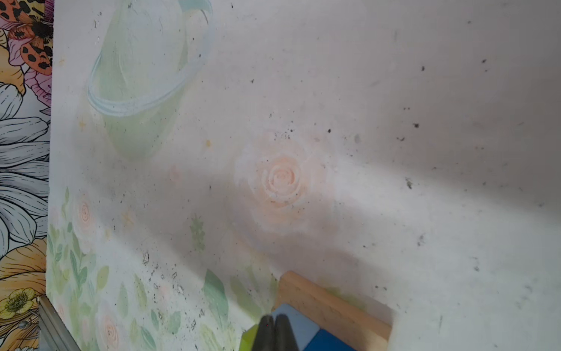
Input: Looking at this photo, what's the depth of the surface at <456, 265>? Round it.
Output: Roughly 5 inches.
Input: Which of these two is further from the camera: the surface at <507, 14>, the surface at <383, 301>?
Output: The surface at <383, 301>.
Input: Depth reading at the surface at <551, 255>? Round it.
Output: Roughly 5 inches.
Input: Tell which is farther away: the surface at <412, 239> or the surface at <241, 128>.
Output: The surface at <241, 128>.
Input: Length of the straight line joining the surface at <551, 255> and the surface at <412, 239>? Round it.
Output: Roughly 2 inches.
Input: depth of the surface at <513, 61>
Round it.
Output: Roughly 5 inches.
